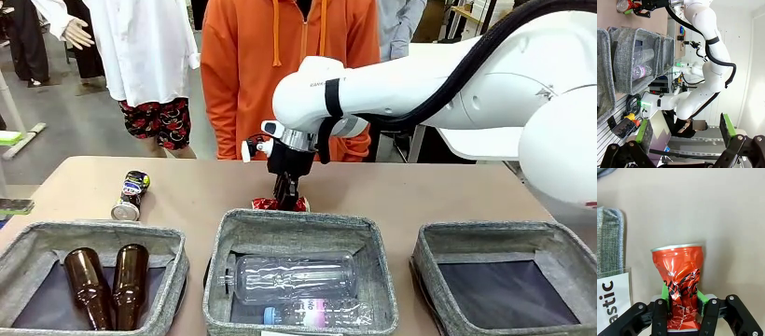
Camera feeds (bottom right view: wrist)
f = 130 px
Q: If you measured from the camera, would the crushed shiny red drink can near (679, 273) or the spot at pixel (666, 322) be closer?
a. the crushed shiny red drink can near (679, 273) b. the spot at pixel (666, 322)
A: b
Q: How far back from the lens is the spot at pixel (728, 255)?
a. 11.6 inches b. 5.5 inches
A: b
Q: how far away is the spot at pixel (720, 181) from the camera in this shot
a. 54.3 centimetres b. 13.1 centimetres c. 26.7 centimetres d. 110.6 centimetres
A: b
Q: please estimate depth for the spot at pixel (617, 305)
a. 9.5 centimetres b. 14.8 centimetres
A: b
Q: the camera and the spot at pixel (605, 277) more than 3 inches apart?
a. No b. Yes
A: b
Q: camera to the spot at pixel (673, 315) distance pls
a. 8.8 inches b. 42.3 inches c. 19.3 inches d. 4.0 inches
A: d
